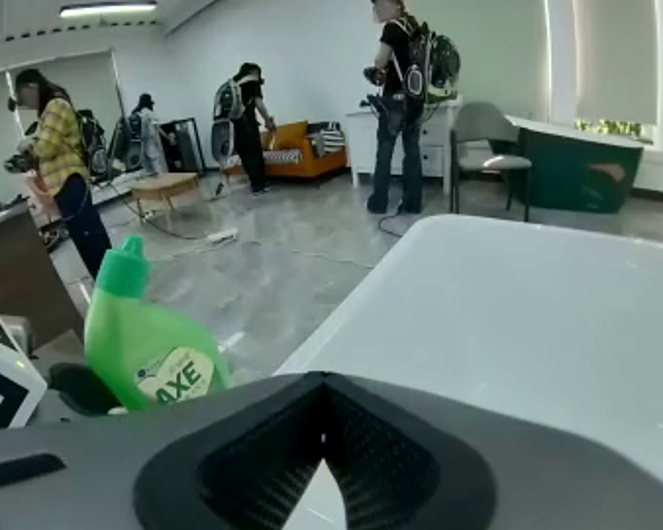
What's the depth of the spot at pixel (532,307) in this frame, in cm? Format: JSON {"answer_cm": 44.9}
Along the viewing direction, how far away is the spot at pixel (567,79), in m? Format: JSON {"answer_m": 1.772}
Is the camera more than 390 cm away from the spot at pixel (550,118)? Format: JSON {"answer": false}
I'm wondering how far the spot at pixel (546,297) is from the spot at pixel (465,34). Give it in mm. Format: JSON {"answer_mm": 2806}
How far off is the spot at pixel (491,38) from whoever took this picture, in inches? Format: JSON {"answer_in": 78.4}
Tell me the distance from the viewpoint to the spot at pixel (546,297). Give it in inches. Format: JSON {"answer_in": 17.6}
